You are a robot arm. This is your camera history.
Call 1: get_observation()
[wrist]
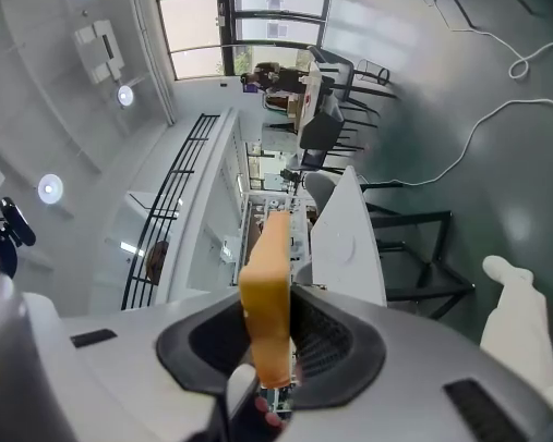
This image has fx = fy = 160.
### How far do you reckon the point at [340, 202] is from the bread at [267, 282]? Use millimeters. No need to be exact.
711

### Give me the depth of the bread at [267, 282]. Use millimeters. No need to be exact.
82

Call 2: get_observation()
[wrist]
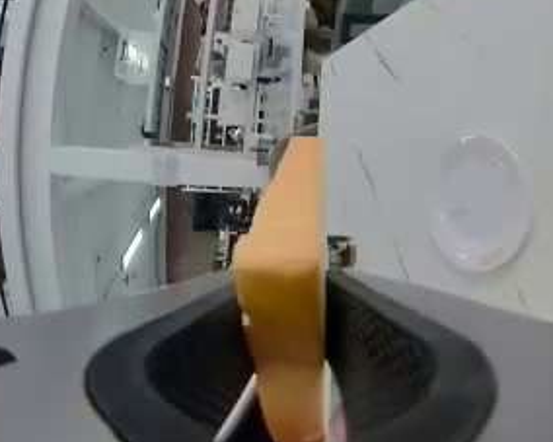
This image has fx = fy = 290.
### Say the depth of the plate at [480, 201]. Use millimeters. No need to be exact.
277

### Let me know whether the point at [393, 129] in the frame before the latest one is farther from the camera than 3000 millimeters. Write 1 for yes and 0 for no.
0

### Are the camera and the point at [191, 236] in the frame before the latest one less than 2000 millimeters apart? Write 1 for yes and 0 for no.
0

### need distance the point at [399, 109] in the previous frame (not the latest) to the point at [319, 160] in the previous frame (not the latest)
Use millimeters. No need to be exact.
1116

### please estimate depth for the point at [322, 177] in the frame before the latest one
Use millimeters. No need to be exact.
1224

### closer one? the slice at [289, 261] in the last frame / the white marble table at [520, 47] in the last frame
slice

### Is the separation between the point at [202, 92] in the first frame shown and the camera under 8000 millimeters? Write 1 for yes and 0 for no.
1

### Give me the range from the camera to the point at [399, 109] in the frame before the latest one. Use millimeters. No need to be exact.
1028

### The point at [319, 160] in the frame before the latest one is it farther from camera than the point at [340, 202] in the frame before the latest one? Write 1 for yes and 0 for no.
1

